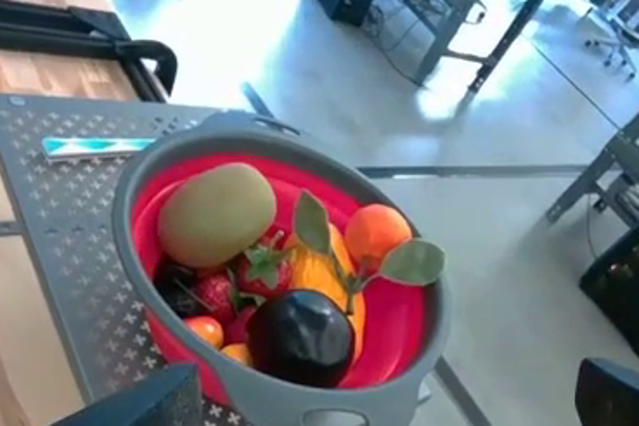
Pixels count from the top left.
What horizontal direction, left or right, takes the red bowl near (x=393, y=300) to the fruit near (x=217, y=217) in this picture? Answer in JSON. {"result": "left"}
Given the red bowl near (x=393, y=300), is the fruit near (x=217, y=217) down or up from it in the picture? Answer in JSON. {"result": "up"}
